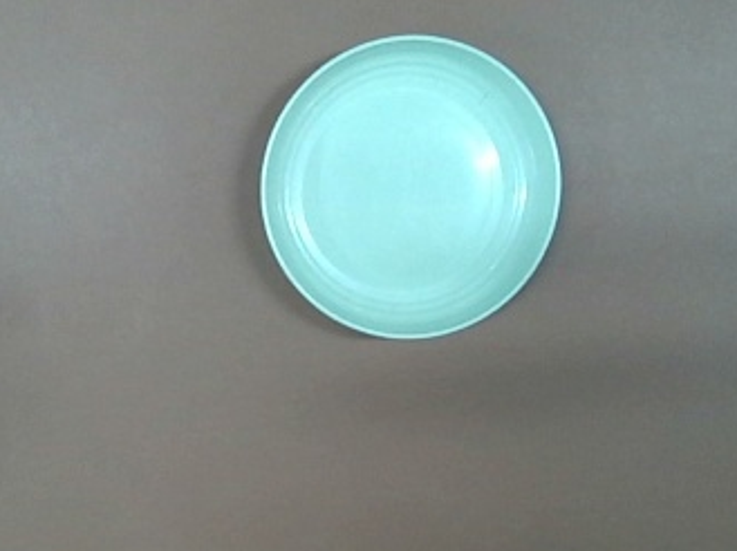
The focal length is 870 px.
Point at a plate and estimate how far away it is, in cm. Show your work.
Location: (411, 191)
Endpoints: (260, 187), (561, 187)
Span in pixels = 561 - 260 = 301 px
Actual span ~ 20.0 cm
Depth = focal length * actual span / span in pixels = 870 * 20.0 / 301 = 57.8 cm
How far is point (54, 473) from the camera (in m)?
0.625
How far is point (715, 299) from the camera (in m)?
0.611
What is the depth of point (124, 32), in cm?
58.1
